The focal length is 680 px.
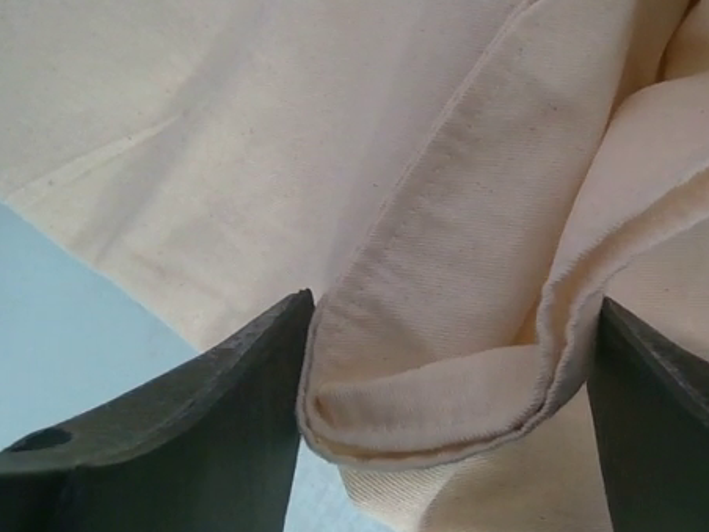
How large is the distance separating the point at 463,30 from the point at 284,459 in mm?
93

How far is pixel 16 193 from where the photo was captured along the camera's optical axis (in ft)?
0.772

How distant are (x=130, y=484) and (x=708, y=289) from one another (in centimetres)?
15.0

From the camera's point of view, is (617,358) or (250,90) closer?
(617,358)

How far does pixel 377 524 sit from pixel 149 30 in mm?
180

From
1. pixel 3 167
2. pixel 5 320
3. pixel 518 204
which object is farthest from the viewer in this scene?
pixel 5 320

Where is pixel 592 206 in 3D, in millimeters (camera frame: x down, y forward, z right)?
(-11, 124, 46)

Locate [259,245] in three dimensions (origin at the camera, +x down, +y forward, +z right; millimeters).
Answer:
(-6, 190, -25)

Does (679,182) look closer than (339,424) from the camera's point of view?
Yes

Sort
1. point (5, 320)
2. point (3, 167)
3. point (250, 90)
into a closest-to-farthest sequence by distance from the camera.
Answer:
point (250, 90), point (3, 167), point (5, 320)

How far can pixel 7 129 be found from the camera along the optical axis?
22.9cm

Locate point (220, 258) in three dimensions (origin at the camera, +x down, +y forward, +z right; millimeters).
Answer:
(-3, 200, -37)

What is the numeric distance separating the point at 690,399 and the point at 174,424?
6.5 centimetres

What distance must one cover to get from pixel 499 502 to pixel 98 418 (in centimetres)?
9.0

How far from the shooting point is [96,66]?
0.216 m

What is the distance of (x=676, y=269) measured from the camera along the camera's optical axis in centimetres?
16.6

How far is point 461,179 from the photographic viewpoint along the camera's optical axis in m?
0.136

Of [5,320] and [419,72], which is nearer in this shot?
[419,72]

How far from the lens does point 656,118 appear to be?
5.20 inches

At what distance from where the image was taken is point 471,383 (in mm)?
128

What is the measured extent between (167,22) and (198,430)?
158 millimetres

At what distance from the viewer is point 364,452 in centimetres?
13.5

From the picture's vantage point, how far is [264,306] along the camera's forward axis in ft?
0.632
